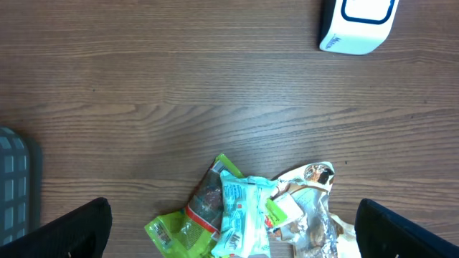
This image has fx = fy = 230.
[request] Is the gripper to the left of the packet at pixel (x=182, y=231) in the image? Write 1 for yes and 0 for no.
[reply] 0
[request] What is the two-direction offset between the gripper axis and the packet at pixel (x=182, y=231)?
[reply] left: 0.069 meters and down: 0.207 meters
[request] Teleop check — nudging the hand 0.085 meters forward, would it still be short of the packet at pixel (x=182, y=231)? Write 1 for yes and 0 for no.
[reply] 1
